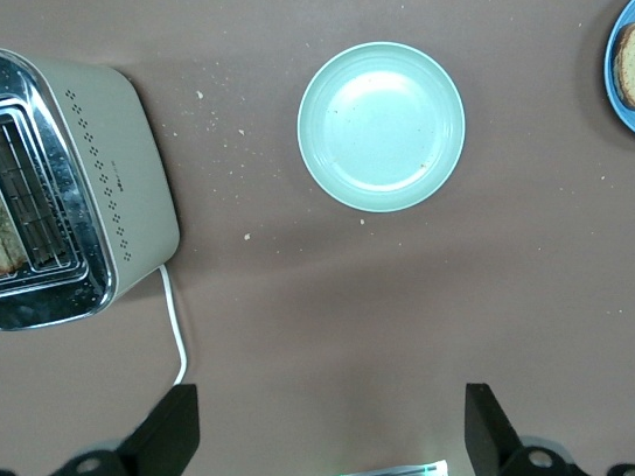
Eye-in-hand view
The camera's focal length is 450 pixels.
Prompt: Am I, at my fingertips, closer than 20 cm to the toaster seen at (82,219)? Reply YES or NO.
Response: NO

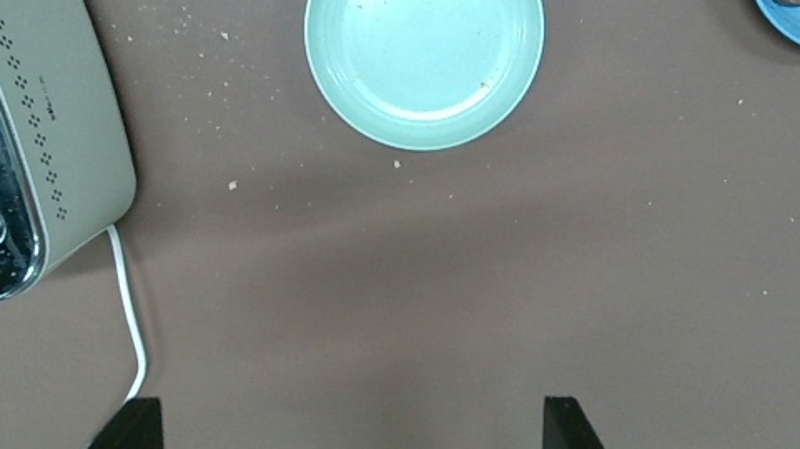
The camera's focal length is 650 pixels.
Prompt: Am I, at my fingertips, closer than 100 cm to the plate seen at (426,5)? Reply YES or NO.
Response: YES

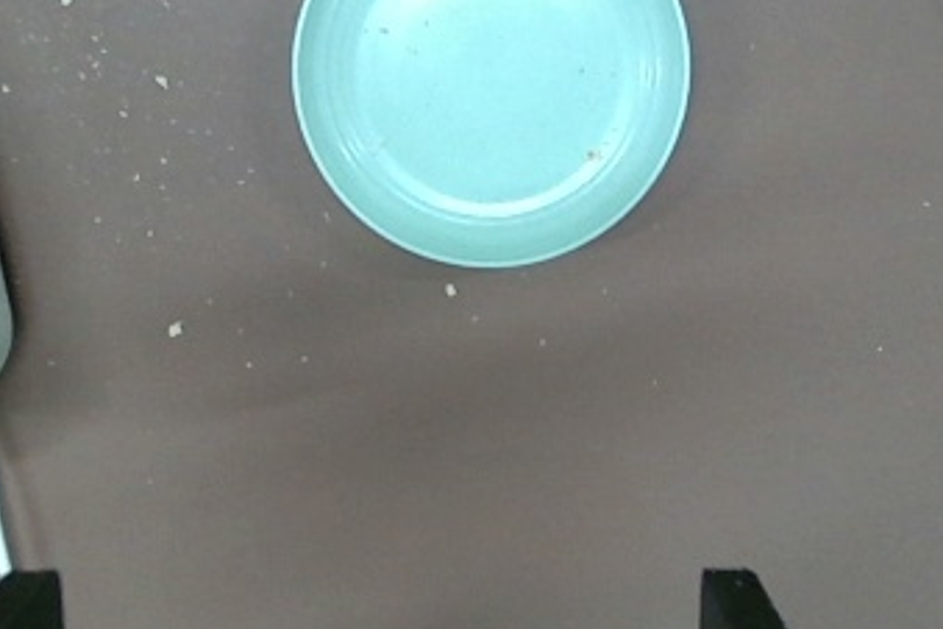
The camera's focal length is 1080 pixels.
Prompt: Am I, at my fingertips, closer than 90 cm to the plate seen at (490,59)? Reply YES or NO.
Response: YES

